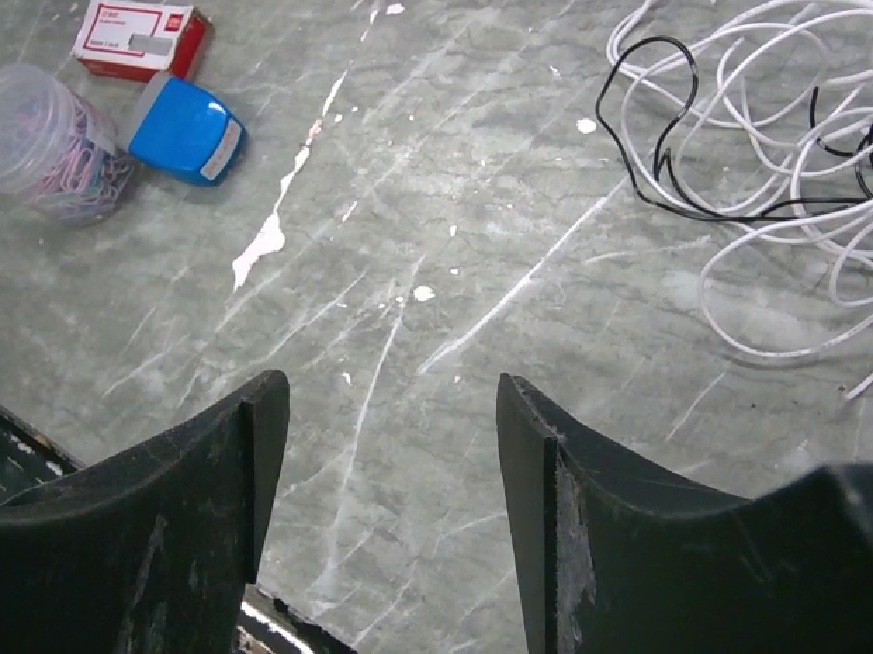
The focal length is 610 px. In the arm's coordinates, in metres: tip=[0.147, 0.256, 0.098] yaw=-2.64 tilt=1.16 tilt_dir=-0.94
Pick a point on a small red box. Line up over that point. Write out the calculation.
Small red box: at (141, 38)
Spot straight below the gripper: (469, 423)
Offset right in the image ≈ -0.162 m
Offset up in the image ≈ 0.197 m
Image right, in the arm's axes = (cos(yaw), sin(yaw)) = (cos(-2.64), sin(-2.64)) = (-0.877, -0.481)
Image up, in the arm's axes = (-sin(yaw), cos(yaw)) = (0.481, -0.877)
Move = offset right × image right + offset up × image up = -0.162 × (-0.877, -0.481) + 0.197 × (0.481, -0.877) = (0.237, -0.095) m
Goal = tip + move = (0.147, 0.256) + (0.237, -0.095) = (0.384, 0.161) m
Distance to move = √(0.237² + (-0.095)²) = 0.255 m
Lined up already (within 0.02 m)? 0.255 ≥ 0.02, so no
